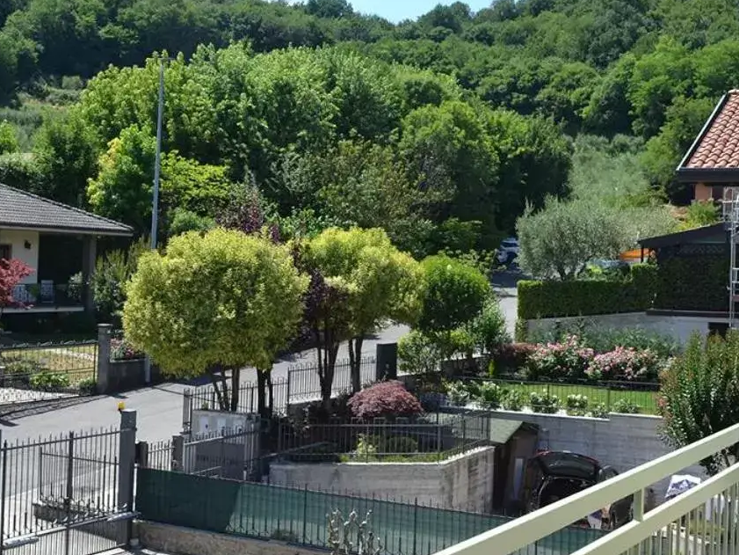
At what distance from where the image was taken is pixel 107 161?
44.6 meters

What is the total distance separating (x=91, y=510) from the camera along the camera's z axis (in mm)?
18315

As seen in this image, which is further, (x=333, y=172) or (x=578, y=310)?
(x=333, y=172)

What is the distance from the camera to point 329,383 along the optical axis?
85.2 feet

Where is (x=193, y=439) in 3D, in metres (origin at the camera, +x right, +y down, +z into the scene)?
(-3.07, 2.82, 20.54)

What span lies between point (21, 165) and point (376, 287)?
1068 inches

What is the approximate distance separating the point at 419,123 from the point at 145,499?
44.6 metres

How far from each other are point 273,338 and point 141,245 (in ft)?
57.5

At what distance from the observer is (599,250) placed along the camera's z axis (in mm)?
43343

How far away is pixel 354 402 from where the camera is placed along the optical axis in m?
23.4

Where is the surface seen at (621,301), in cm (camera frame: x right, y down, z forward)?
(715, 64, 3457)

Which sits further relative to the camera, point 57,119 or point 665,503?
point 57,119

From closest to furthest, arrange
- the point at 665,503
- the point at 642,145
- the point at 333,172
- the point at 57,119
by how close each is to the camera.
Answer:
the point at 665,503 < the point at 333,172 < the point at 57,119 < the point at 642,145

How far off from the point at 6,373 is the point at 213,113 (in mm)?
25003

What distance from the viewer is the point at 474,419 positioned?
78.9ft

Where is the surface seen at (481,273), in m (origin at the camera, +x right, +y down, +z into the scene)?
(2.89, -0.11, 31.28)

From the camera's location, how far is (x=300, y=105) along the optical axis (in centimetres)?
5254

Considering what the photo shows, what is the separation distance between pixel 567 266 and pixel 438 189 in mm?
8460

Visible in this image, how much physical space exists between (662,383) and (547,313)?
10530 millimetres

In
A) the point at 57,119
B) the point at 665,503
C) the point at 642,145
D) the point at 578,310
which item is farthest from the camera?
the point at 642,145

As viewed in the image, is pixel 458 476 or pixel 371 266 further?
pixel 371 266

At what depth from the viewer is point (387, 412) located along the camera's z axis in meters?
23.1

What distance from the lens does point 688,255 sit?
33.6 metres
